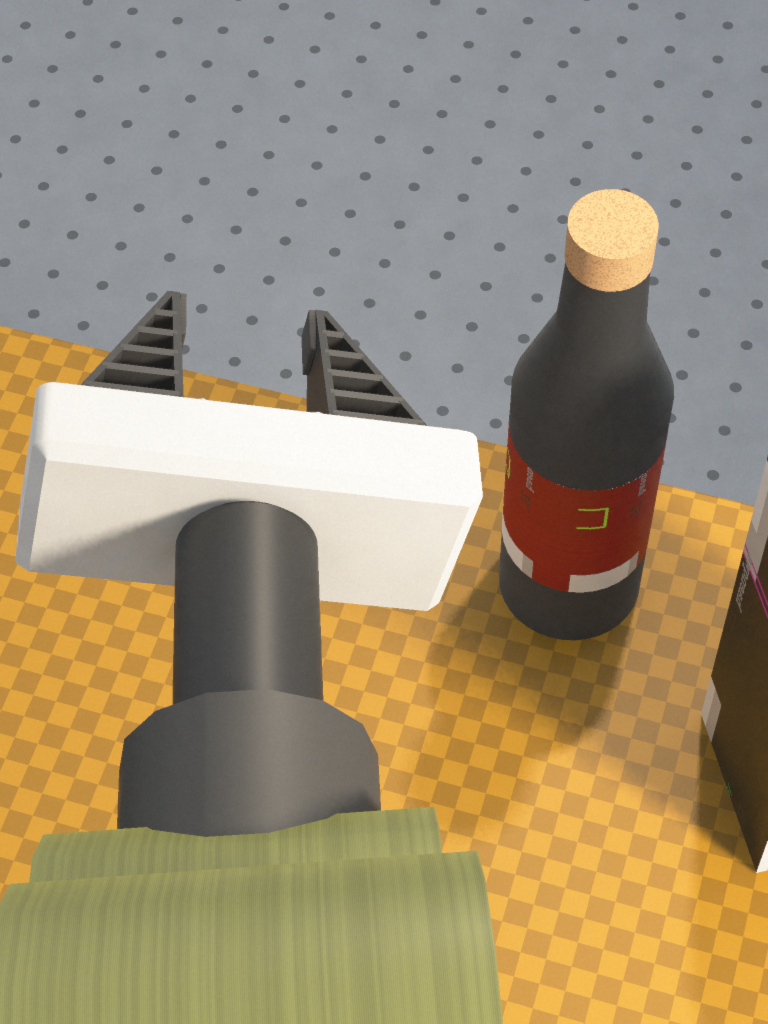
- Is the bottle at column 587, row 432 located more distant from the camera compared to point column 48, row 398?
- Yes.
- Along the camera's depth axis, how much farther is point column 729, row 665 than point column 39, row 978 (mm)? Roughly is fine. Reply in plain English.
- Along the optical axis, point column 729, row 665 is offset behind point column 39, row 978 by 393 millimetres.
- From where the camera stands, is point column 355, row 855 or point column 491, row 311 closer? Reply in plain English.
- Point column 355, row 855 and point column 491, row 311 differ in depth, and the closer of them is point column 355, row 855.
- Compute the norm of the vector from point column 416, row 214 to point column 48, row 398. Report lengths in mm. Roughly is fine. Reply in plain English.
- The distance from point column 416, row 214 to point column 48, row 398 is 1631 millimetres.
